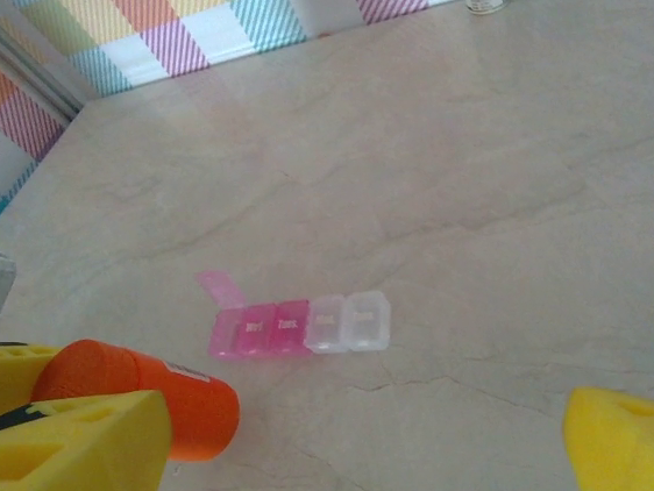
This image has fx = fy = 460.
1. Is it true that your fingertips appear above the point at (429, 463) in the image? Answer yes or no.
Yes.
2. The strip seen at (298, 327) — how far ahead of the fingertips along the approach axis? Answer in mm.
I'd say 200 mm.
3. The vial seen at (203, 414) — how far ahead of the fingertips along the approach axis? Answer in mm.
I'd say 130 mm.
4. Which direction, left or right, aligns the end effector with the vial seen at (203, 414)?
Left, no doubt.
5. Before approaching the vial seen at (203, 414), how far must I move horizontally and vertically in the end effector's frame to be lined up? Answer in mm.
You'd move 94 mm left and 141 mm down.
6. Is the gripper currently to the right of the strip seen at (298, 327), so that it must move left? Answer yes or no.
yes
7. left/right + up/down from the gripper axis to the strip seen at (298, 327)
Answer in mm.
You'd move 44 mm left and 129 mm down.
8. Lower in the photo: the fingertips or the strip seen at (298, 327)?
The fingertips are lower in the photo.
